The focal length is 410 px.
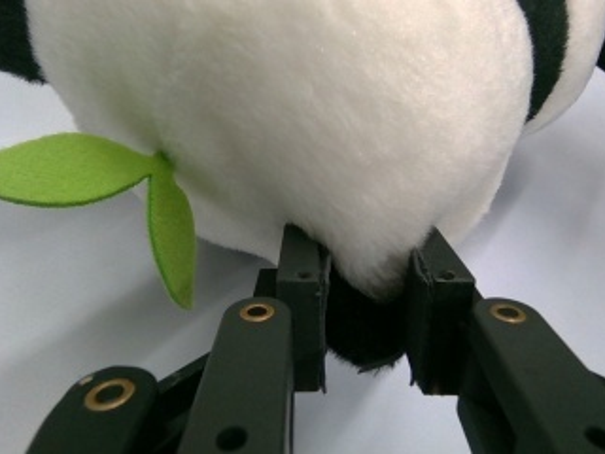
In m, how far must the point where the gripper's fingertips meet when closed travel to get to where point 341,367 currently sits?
0.052

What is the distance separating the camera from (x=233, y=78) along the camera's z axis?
0.252ft

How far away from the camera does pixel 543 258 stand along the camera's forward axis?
21.3 cm

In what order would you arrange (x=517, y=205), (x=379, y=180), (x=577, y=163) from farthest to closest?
1. (x=577, y=163)
2. (x=517, y=205)
3. (x=379, y=180)

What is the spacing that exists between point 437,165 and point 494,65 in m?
0.040

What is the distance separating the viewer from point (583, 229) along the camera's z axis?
24.2 centimetres

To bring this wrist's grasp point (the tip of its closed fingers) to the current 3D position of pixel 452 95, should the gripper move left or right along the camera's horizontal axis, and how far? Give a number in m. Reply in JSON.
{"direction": "right", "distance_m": 0.020}

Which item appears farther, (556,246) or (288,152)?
(556,246)

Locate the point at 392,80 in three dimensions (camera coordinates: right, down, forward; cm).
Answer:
(2.0, -3.2, 8.8)

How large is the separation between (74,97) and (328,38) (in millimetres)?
59

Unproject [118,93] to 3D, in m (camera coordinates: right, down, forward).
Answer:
(-0.040, -0.029, 0.089)

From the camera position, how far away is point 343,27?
0.274ft

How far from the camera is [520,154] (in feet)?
0.877

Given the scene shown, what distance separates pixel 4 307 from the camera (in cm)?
12.0

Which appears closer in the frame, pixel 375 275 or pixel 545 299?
pixel 375 275

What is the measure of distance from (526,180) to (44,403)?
26.3 centimetres

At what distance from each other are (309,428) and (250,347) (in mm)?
81

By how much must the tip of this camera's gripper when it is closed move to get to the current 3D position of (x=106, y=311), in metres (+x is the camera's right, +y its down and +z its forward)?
(-0.075, 0.019, 0.016)

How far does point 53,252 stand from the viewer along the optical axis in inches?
5.22

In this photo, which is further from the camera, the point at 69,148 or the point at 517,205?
the point at 517,205

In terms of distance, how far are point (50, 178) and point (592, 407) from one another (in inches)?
3.73

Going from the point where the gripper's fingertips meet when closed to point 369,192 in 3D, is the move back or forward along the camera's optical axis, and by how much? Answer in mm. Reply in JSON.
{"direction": "back", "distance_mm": 31}

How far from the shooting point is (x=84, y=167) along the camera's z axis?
0.278ft

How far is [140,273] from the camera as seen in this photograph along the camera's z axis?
0.138 m

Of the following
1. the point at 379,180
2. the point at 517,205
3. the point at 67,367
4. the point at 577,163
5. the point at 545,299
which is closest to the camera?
the point at 379,180

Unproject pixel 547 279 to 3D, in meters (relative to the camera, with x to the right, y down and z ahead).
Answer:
(0.127, 0.027, 0.205)
